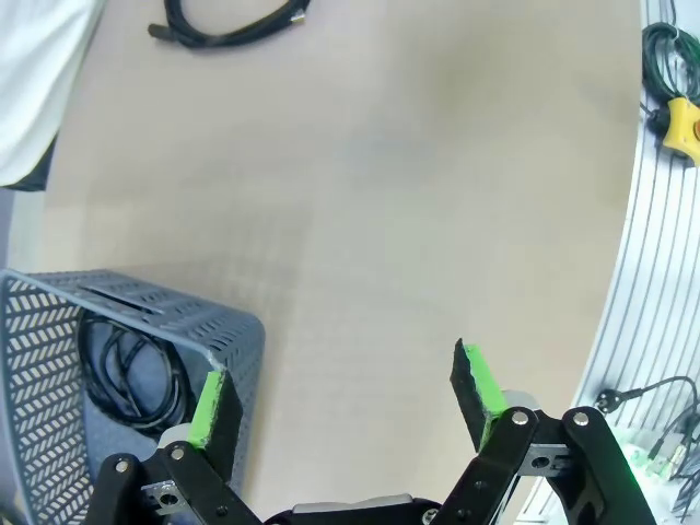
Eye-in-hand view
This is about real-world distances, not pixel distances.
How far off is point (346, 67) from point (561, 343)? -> Approximately 31.6 centimetres
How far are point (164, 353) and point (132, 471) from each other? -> Approximately 26.4 centimetres
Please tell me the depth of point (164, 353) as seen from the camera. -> Approximately 32.2 centimetres
